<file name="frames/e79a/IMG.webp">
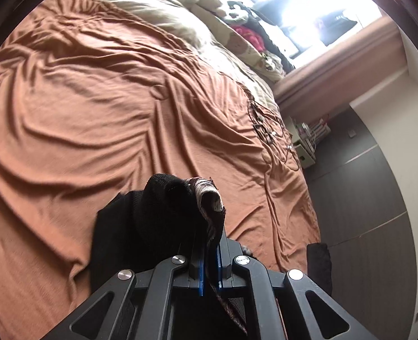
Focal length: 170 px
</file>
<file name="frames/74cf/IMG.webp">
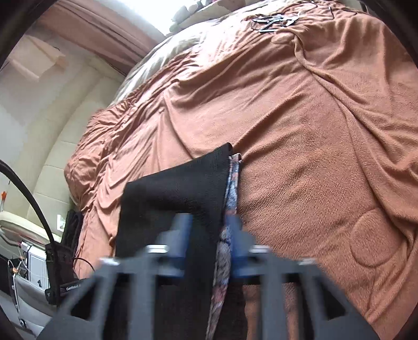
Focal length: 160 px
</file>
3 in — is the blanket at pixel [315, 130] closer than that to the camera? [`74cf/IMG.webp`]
no
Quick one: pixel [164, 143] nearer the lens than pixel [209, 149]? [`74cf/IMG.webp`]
no
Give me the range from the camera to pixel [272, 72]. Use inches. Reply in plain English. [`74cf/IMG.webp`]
In camera coordinates, pixel [272, 72] has a depth of 8.8 in.
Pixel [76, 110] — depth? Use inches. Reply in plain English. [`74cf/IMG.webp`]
The camera's distance to pixel [76, 110] comes out to 42.3 in.
